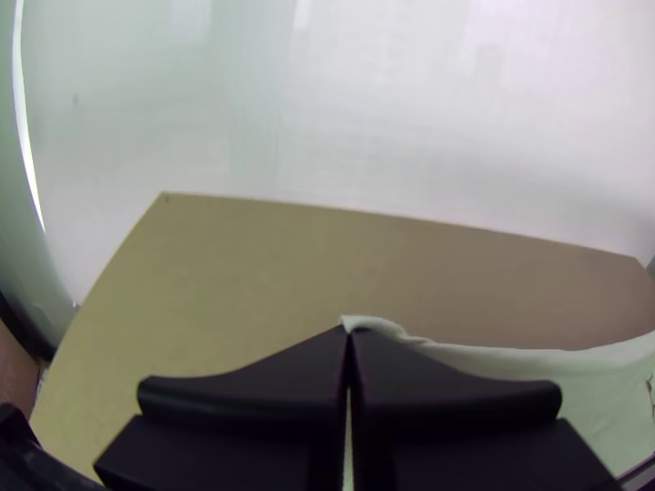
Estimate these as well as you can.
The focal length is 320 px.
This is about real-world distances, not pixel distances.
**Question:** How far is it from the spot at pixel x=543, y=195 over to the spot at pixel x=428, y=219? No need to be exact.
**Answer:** 27 centimeters

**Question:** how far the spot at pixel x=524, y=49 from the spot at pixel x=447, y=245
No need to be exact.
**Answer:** 37 centimeters

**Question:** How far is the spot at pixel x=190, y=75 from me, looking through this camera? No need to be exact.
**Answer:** 40 centimeters

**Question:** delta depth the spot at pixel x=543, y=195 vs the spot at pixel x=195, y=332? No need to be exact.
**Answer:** 23 centimeters

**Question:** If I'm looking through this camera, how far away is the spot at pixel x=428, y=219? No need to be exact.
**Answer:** 54 centimeters

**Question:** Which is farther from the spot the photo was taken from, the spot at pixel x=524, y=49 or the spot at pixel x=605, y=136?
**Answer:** the spot at pixel x=605, y=136

